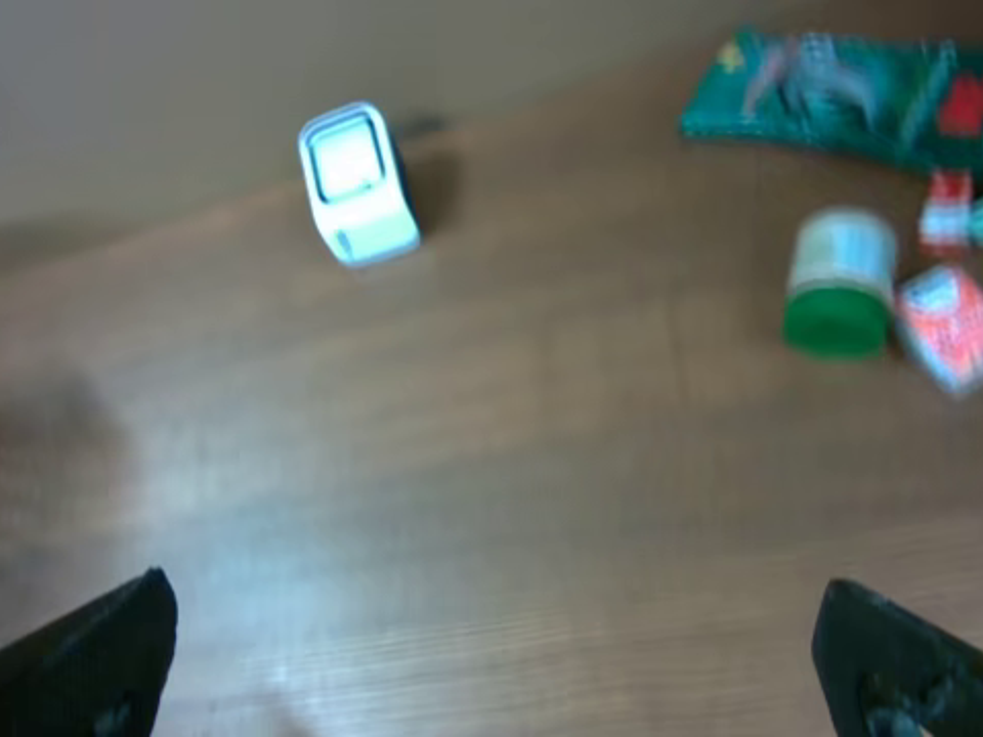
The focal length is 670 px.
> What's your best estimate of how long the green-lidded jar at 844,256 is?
In the real world, the longest dimension of the green-lidded jar at 844,256 is about 108 mm.
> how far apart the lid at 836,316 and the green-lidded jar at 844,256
The distance separating the lid at 836,316 and the green-lidded jar at 844,256 is roughly 41 mm.
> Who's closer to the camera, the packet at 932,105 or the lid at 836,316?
Out of the packet at 932,105 and the lid at 836,316, closest to the camera is the lid.
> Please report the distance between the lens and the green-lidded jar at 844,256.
The camera sees the green-lidded jar at 844,256 at a depth of 450 mm.
